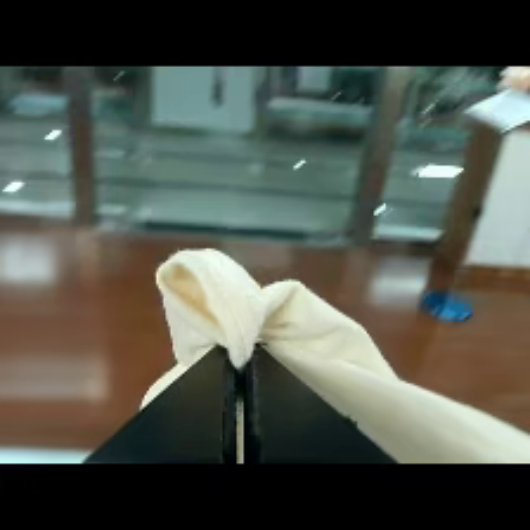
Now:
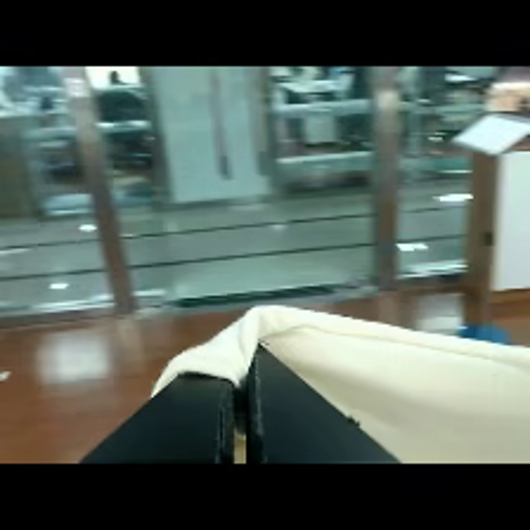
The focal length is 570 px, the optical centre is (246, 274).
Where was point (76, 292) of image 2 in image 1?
[33, 196]
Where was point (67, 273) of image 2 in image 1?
[26, 176]
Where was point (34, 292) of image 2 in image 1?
out of view
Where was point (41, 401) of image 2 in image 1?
out of view
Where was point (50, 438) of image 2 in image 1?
out of view
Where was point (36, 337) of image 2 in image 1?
out of view
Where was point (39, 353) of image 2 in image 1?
out of view
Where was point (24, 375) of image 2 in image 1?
out of view
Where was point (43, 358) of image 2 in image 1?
out of view
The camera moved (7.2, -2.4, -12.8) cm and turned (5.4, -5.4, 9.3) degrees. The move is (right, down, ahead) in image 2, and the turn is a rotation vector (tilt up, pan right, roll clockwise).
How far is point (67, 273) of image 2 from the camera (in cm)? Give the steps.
Same point in image 1: (26, 176)
Lens distortion: small
Without the rotation = (26, 176) rotated by (-5.4, 5.4, -9.3) degrees = (79, 264)
Disparity in x = 79 − 67 = 12 px
Pixels from centre = 79 − 246 = -167 px
Depth = (focal length × move right − pixels from centre × move ahead) / disparity = (570 × 7.2 − (-167) × (-12.8)) / 12 = (4104 − 2137.6) / 12 = 1966.4 / 12 = 163.9 cm
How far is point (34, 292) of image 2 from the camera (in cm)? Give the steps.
Same point in image 1: out of view, so can't triangulate
Estimated depth ≈ 165.5 cm
